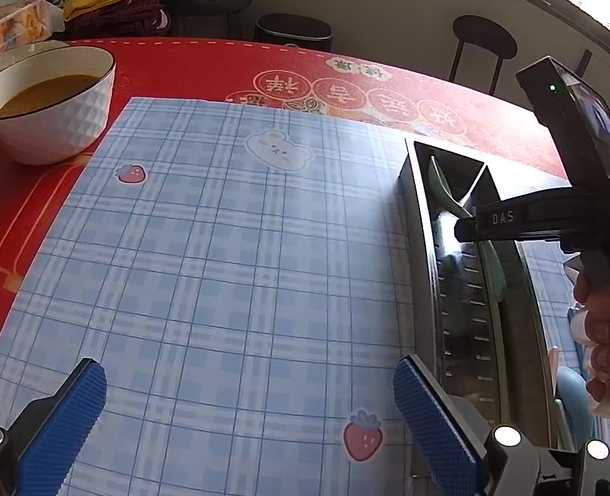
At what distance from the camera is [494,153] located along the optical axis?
43.6cm

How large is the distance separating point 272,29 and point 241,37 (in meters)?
0.216

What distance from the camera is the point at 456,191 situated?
1.175ft

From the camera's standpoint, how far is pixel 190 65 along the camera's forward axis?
439 mm

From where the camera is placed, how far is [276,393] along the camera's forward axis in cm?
20.5

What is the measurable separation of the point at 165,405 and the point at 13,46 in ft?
1.993

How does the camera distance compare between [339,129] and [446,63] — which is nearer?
[339,129]

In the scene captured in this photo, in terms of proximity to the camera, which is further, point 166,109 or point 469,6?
point 469,6

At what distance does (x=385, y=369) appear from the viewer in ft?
0.746

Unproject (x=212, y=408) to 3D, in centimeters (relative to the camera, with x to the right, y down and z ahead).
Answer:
(-5.0, 9.1, 19.1)

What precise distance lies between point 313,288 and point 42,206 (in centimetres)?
23.3

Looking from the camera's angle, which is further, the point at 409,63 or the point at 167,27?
the point at 409,63

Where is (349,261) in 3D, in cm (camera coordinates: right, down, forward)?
(3.3, 1.0, 27.7)

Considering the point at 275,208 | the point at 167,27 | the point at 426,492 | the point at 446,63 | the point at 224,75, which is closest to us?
the point at 426,492

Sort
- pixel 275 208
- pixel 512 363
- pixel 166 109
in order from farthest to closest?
1. pixel 166 109
2. pixel 275 208
3. pixel 512 363

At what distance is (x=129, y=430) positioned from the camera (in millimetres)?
172

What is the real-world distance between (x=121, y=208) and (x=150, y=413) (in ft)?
0.540

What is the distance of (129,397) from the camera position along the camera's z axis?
18.4 cm

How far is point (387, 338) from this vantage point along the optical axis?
242mm

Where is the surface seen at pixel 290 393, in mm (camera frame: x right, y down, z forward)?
(-7, 85, 207)

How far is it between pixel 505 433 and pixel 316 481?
143mm

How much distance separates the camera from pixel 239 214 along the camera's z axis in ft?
0.939

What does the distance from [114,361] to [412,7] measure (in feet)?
4.299
